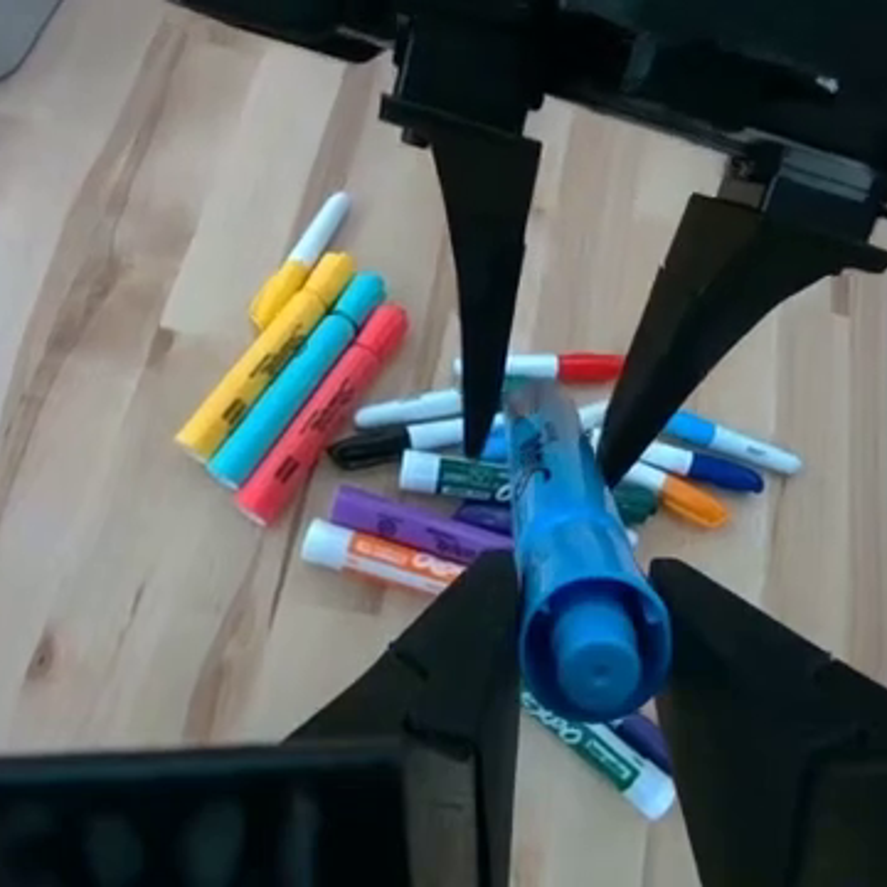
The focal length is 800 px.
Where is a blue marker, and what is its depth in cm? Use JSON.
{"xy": [259, 429], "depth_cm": 34.8}
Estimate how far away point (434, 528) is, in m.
0.348
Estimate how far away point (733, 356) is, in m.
0.428
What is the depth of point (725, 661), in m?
0.075
